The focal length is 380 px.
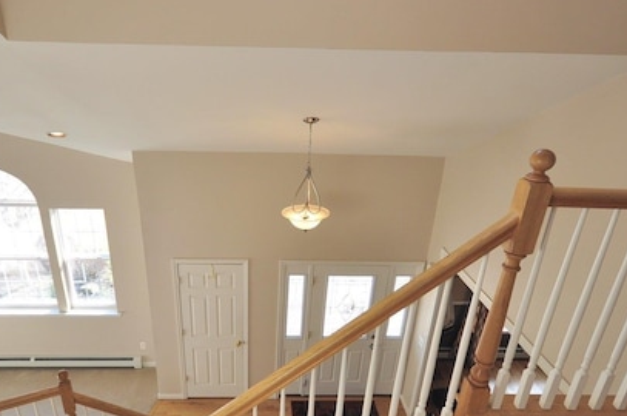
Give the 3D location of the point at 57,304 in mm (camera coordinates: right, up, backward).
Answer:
(-3413, -1285, -4666)

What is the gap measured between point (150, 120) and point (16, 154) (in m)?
2.75

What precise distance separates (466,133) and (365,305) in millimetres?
2275

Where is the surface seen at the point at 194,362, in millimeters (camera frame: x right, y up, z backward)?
(-1436, -1863, -4323)

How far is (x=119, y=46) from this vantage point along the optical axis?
146cm

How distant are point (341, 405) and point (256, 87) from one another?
4.83 ft

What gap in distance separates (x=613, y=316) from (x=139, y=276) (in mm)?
4507

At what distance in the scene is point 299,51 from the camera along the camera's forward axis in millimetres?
1555

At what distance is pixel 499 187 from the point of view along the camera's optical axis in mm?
3008

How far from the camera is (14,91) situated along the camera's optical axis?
1.87m

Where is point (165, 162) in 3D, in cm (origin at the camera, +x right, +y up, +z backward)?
(-149, 44, -372)

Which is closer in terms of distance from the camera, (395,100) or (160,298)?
(395,100)

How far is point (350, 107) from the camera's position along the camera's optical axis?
2.28 meters

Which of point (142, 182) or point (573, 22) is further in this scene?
point (142, 182)

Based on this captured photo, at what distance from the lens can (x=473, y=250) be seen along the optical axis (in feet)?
3.71

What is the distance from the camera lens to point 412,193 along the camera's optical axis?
4.18 metres

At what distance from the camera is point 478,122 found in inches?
110

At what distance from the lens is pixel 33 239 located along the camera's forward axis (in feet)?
14.7

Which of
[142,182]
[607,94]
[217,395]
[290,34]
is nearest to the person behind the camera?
[290,34]

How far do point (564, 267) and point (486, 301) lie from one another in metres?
2.34

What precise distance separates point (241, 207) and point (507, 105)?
98.7 inches

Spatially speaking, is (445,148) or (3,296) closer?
(445,148)

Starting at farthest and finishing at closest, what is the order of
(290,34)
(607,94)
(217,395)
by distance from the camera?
(217,395), (607,94), (290,34)
